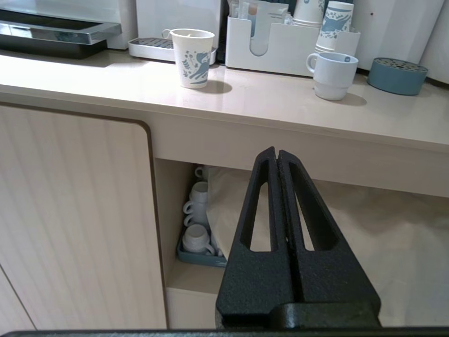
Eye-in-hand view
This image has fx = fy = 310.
Tell me which of the cup located at (334, 70) and the white cloth located at (407, 230) is more distant from the lens. Use a full sentence. Seen from the camera, of the cup located at (334, 70) and the white cloth located at (407, 230) the further one is the white cloth.
Tell me if the cup located at (334, 70) is wider than 5 inches. Write 1 for yes and 0 for no. 0
How far apart are the white cloth located at (407, 230) and the cup located at (334, 70) in real space, point to point? Use a full sentence. Measured point to point, the white cloth located at (407, 230) and the cup located at (334, 70) are 17.2 inches apart.
